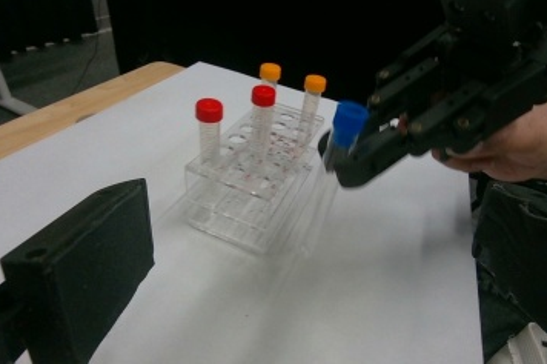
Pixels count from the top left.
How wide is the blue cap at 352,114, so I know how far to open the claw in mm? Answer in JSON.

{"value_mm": 15}

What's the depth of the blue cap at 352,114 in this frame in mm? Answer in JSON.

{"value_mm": 167}

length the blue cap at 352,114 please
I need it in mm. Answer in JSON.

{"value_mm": 22}

